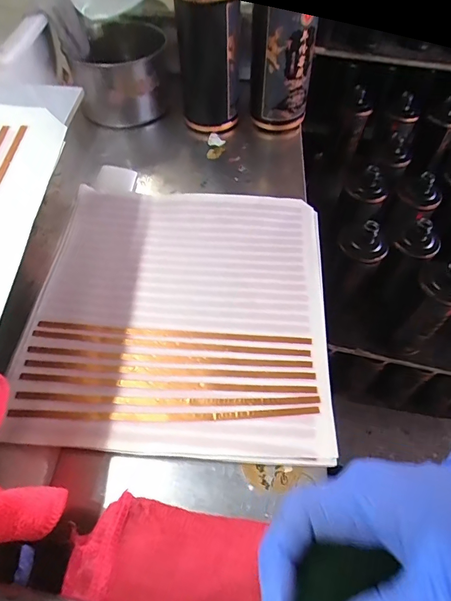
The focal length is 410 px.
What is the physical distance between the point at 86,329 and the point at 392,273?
482 mm

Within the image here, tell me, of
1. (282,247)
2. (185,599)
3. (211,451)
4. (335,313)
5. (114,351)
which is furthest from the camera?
(335,313)

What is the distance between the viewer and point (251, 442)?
32.0cm

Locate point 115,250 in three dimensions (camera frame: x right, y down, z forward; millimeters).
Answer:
(-122, -56, 449)

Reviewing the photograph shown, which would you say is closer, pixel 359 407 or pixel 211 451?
pixel 211 451

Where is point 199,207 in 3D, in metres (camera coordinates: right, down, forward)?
(-0.031, -0.111, 0.486)

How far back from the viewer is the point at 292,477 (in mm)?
312

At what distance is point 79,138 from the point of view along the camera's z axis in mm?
622

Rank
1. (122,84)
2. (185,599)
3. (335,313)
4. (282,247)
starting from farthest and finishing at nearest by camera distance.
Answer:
(335,313) > (122,84) > (282,247) > (185,599)

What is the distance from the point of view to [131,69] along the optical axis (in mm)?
564

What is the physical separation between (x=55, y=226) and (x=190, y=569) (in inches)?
14.91

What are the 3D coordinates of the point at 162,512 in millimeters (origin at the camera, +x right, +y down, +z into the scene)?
(-41, 137, 263)

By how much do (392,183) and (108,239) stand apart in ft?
1.856

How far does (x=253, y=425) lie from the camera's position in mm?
328

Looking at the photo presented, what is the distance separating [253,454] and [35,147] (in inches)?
12.20

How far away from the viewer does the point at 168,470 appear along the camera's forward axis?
0.318 m

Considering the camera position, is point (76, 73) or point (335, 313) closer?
point (76, 73)

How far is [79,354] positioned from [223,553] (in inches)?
8.28

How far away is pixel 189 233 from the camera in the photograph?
465 millimetres

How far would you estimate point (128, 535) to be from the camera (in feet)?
0.830

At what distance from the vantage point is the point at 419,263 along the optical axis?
0.647 m

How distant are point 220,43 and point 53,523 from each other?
533 mm

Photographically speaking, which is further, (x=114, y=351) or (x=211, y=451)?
(x=114, y=351)
